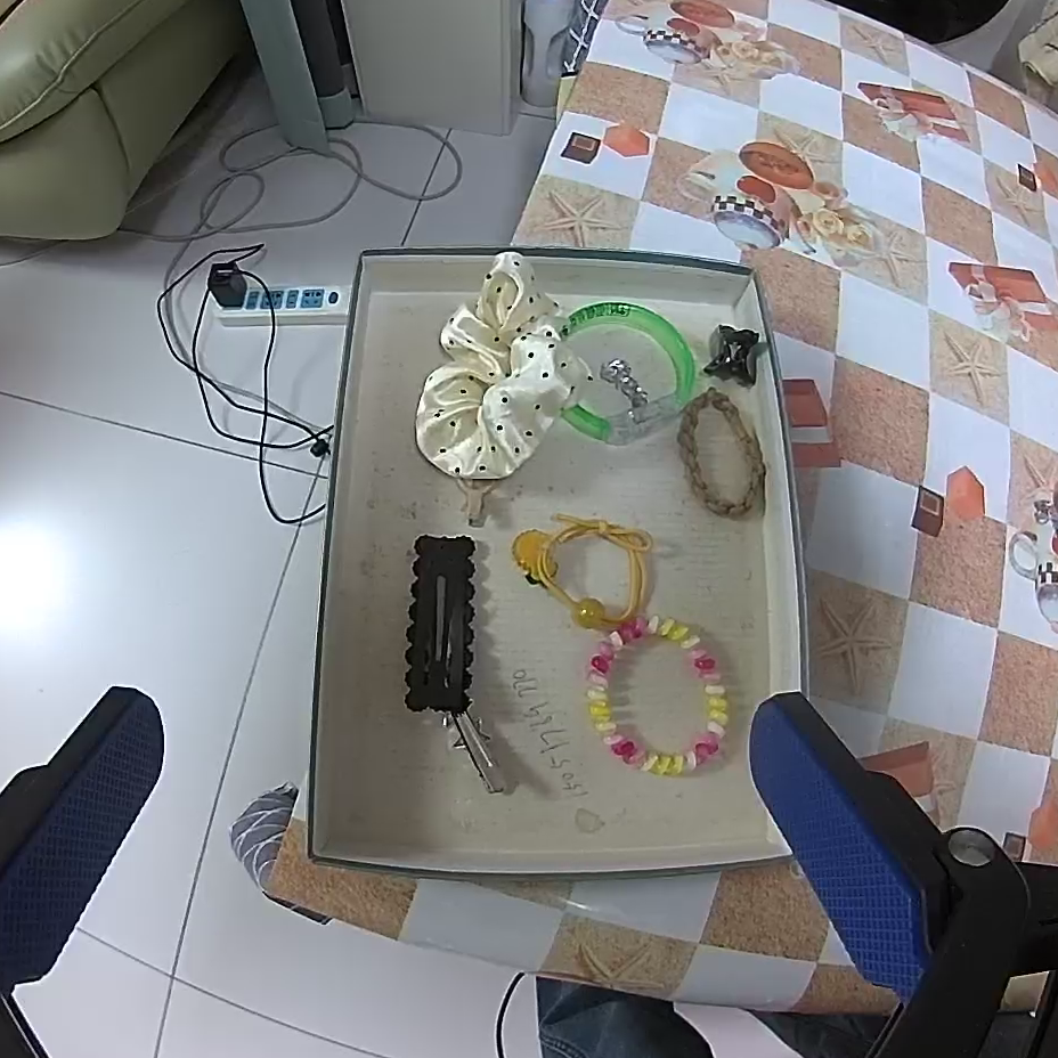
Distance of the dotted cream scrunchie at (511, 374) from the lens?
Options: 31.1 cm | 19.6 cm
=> 31.1 cm
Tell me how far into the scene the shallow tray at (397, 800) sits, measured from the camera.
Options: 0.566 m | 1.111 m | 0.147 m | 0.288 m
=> 0.288 m
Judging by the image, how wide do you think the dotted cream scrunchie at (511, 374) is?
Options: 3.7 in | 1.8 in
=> 3.7 in
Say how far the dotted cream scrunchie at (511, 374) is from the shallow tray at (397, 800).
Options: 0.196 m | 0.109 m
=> 0.196 m
